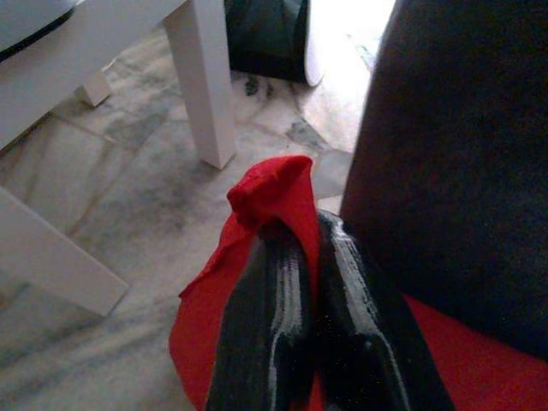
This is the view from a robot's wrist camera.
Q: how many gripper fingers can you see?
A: Two fingers
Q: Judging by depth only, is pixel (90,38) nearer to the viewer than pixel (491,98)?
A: No.
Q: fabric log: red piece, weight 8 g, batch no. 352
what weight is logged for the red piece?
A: 8 g
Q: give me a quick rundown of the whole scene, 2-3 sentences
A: A black gripper is holding a piece of red fabric above a pale, marble-look floor. White furniture legs stand on the left, and a large dark surface fills the right side. Bright light comes in at the top, near another dark object in the background.
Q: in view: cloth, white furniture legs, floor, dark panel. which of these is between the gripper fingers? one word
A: Cloth
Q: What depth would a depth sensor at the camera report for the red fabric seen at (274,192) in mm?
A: I'd say 81 millimetres.
